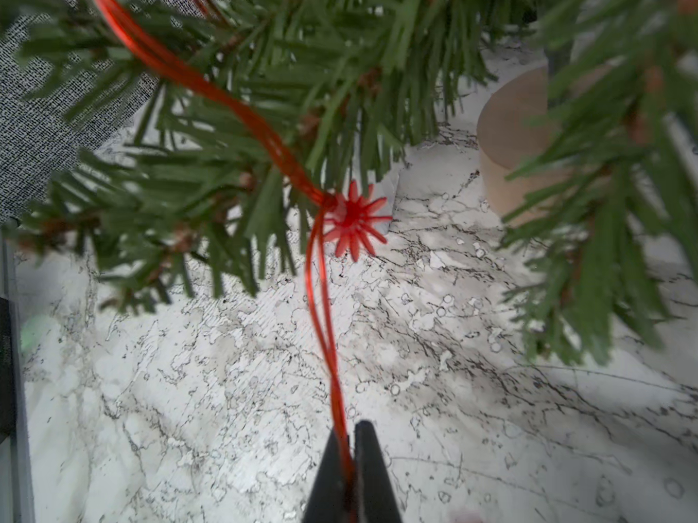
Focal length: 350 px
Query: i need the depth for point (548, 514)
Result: 14.1 centimeters
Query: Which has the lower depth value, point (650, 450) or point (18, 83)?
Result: point (650, 450)
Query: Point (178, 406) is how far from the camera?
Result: 24.7 centimeters
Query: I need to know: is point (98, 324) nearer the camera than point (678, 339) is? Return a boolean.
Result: false
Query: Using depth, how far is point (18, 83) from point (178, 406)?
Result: 57.5 centimeters
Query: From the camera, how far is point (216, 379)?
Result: 24.5 centimeters
